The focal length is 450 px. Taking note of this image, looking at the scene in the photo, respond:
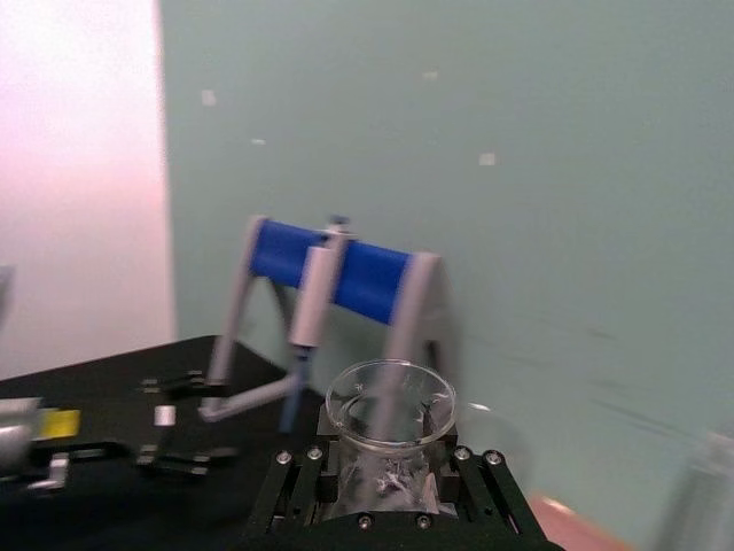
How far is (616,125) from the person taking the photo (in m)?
0.356

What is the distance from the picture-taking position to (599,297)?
38.4 centimetres

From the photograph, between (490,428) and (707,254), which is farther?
(490,428)

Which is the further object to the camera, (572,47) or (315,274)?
(315,274)

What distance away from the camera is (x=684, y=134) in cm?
32.6

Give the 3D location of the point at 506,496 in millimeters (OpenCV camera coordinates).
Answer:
(40, 62, 126)

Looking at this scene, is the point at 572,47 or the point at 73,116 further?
the point at 73,116

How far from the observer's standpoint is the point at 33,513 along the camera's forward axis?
42.9cm

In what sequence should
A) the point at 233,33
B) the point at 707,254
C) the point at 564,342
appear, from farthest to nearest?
the point at 233,33
the point at 564,342
the point at 707,254

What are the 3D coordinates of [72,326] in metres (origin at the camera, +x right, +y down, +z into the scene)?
(-0.637, 0.111, 0.979)

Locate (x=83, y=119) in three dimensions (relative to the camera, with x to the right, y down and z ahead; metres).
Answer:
(-0.565, -0.313, 0.898)

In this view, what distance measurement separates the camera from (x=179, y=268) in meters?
1.049

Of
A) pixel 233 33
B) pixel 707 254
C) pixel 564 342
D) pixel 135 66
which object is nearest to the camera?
pixel 707 254

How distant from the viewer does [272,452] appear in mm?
544

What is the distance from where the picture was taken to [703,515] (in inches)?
13.49

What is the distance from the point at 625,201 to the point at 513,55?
168mm

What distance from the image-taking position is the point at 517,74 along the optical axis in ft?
1.344

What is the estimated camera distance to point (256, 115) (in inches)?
28.71

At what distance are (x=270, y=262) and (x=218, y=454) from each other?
0.246 meters

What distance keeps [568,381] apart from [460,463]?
0.318 meters

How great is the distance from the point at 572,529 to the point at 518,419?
0.103 metres

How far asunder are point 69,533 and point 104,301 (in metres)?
0.698

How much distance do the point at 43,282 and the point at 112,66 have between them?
467mm
